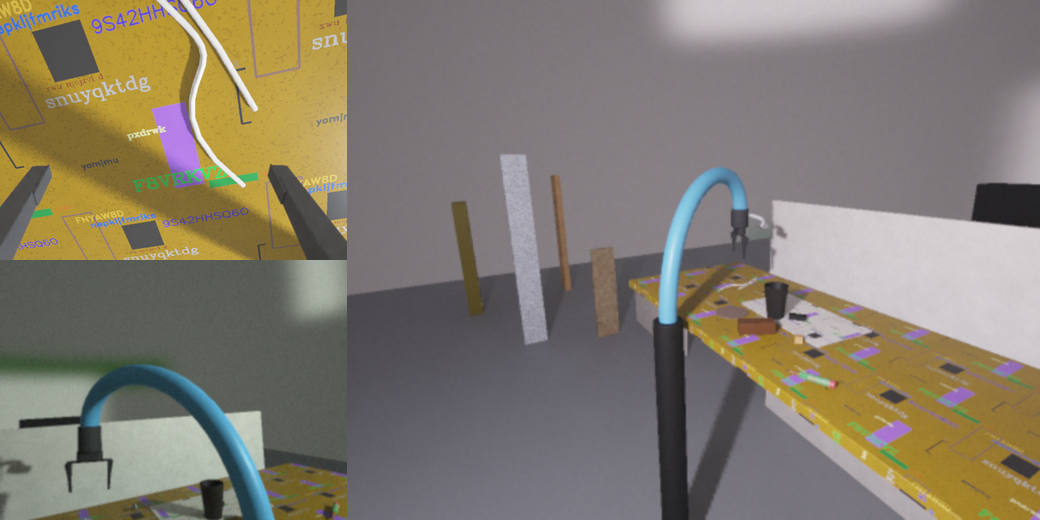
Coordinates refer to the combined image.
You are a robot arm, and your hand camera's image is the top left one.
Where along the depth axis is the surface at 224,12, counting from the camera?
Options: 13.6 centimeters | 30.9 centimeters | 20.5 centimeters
20.5 centimeters
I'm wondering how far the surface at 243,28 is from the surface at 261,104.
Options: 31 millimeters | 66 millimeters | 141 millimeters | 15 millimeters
66 millimeters
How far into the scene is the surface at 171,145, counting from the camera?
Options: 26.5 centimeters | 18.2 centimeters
26.5 centimeters
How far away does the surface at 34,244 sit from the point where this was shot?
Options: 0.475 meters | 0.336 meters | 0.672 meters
0.336 meters
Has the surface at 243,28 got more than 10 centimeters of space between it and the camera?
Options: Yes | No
Yes
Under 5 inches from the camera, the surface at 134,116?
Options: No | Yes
No
